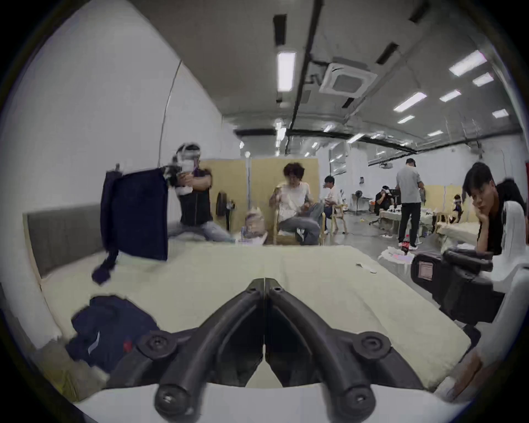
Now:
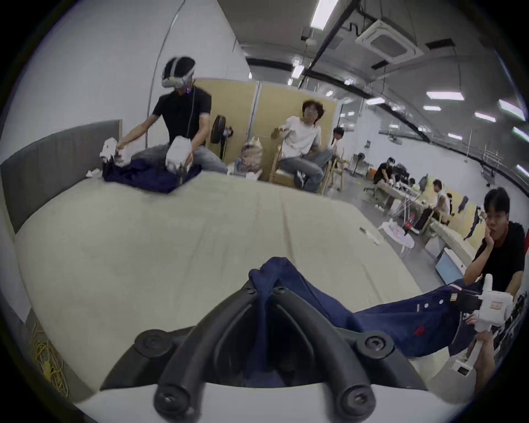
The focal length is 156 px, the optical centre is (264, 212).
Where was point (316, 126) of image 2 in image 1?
[304, 184]
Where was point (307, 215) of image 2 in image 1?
[305, 266]
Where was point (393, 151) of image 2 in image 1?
[386, 177]
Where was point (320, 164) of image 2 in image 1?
[315, 218]
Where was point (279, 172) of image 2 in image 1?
[281, 233]
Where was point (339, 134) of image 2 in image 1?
[331, 182]
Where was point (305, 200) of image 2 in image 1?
[304, 254]
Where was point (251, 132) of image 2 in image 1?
[251, 201]
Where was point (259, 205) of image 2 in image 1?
[263, 266]
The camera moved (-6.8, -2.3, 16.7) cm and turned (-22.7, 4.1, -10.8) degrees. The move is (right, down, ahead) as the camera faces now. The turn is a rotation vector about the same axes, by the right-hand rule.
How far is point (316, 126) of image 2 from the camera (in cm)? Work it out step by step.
In image 1: (304, 184)
Lens distortion: too large to triangulate
Depth ≈ 152.7 cm
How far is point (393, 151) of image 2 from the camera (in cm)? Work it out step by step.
In image 1: (386, 177)
Lens distortion: too large to triangulate
Depth ≈ 613.3 cm
